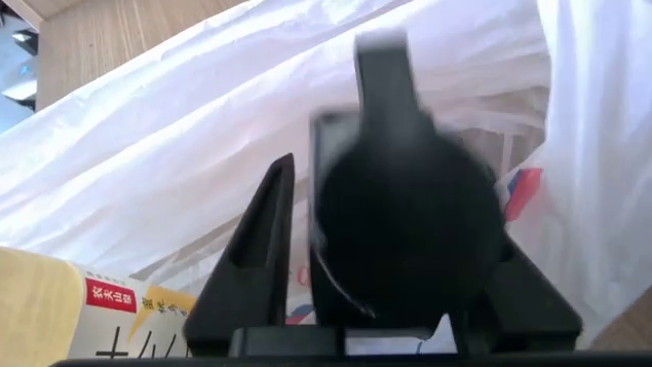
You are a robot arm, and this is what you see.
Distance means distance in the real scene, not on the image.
Input: How far does pixel [192, 178] sit from pixel [225, 228]? Tell me briefly.
Output: Straight line: 3.5cm.
Input: How far does pixel [60, 291] sit from pixel [113, 326]? Tell me briefly.
Output: Straight line: 1.7cm.
Input: How far does pixel [113, 208] sit from pixel [127, 248]? Tell me briefly.
Output: Straight line: 2.6cm.
Input: Pixel [113, 326] or pixel [225, 228]: which one is nearer the camera? Tell me briefly.
Output: Pixel [113, 326], I think.
Input: Could you check if pixel [113, 208] is closer to the camera than 10cm? (Y/N)
Output: N
Input: Depth reading at pixel [192, 178]? Tell me briefly.
Output: Maybe 19.5cm.
